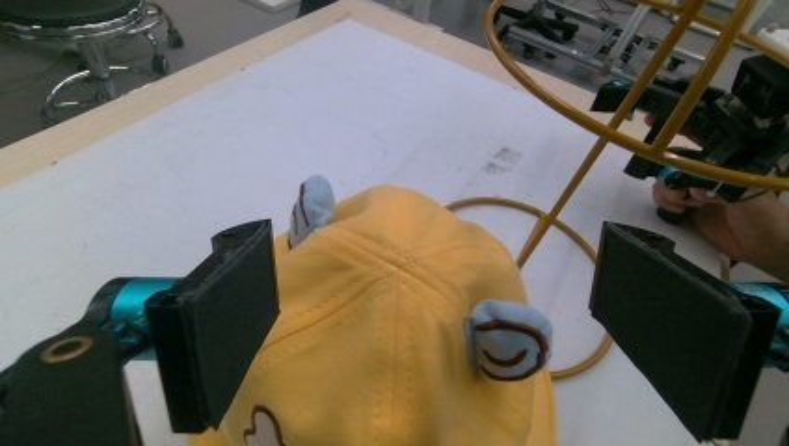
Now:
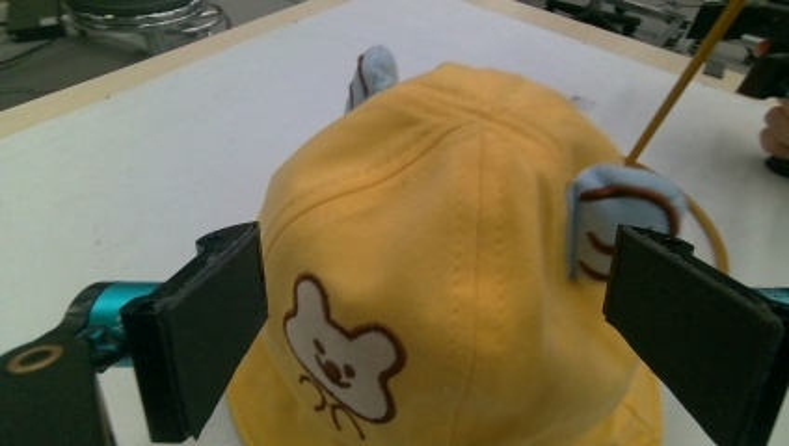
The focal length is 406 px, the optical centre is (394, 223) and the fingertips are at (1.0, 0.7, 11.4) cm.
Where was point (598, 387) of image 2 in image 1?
out of view
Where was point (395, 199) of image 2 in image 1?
[331, 338]
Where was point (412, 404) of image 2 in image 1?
out of view
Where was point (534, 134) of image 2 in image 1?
[438, 285]
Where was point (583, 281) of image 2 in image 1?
[485, 377]
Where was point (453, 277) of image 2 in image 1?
[375, 411]
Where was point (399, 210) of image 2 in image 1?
[334, 350]
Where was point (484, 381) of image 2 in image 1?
out of view
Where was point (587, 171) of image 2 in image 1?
[480, 307]
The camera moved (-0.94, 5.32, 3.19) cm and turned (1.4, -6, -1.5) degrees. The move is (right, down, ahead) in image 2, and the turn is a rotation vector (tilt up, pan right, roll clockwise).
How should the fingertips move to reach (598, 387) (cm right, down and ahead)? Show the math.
Match in image 1: out of view, so can't triangulate
Depth ≈ 10.1 cm
Right of the camera = (x - centre x) · depth / focal length = (598 - 394) · 10.1 / 406 = 5.1 cm
Down from the camera = (y - centre y) · depth / focal length = (387 - 223) · 10.1 / 406 = 4.1 cm
From the fingertips = (right, down, depth) - fingertips = (5.1, 4.1, 10.1) - (1.0, 0.7, 11.4) = (4.1, 3.4, -1.3) cm
Is that point where the fingertips would close? no
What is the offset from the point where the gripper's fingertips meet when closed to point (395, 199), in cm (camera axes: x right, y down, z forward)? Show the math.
Match in image 1: (331, 338)
Lens distortion: small
Without the rotation = (331, 338) rotated by (-1.4, 6, 1.5) degrees = (371, 346)
Parallax in y = 346 - 199 = 147 px
Pixels from centre = 346 - 223 = 123 px
Depth = (focal length · move down - pixels from centre · move ahead) / parallax = (406 · 5.32 - 123 · 3.19) / 147 = (2159.92 - 392.37) / 147 = 1767.55 / 147 = 12.0 cm
Right of the camera = (x - centre x) · depth / focal length = (395 - 394) · 12.0 / 406 = 0.0 cm
Down from the camera = (y - centre y) · depth / focal length = (199 - 223) · 12.0 / 406 = -0.7 cm
From the fingertips = (right, down, depth) - fingertips = (0.0, -0.7, 12.0) - (1.0, 0.7, 11.4) = (-1.0, -1.4, 0.6) cm
Is that point where the fingertips would close? maybe
